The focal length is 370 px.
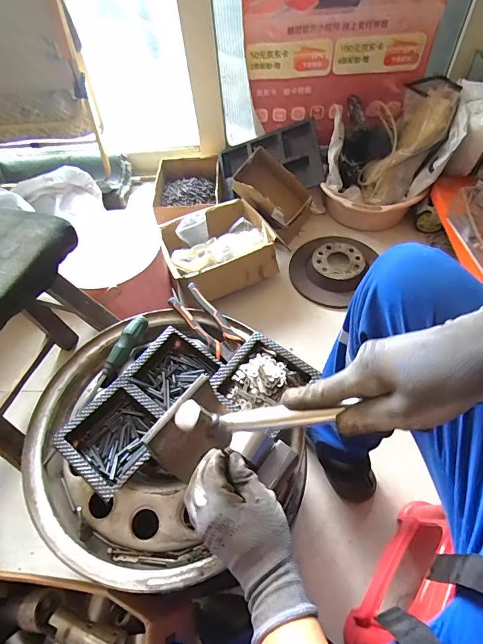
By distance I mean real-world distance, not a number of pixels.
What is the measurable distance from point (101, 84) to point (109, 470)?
3.967 feet

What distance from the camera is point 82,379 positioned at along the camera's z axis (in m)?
0.587

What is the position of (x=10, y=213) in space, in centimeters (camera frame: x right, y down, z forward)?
(-36.0, -16.9, 58.1)

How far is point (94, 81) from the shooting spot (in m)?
1.178

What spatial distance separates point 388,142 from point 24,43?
3.209 feet

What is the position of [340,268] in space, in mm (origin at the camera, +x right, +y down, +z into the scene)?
(275, -148, 1039)

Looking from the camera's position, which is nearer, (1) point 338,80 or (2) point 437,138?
(2) point 437,138

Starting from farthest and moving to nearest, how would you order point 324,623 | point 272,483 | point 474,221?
point 474,221, point 324,623, point 272,483

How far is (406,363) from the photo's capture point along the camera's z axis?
266 mm

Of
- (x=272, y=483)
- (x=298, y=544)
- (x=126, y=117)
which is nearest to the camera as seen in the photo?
(x=272, y=483)

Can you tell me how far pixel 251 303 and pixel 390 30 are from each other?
807 millimetres

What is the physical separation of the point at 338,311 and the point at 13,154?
1166 mm

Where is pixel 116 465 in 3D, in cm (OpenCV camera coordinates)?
(-16.0, 18.3, 47.6)

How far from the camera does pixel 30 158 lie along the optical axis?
4.106ft

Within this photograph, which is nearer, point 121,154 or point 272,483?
point 272,483

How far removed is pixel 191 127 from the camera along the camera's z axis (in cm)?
125.1

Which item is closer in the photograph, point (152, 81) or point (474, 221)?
point (474, 221)

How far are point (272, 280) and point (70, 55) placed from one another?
773 millimetres

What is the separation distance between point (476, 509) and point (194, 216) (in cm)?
88.7

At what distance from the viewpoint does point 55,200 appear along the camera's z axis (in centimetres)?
102.6

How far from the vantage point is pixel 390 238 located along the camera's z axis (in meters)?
1.152

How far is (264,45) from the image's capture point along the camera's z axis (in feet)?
3.383

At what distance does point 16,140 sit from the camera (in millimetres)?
1159
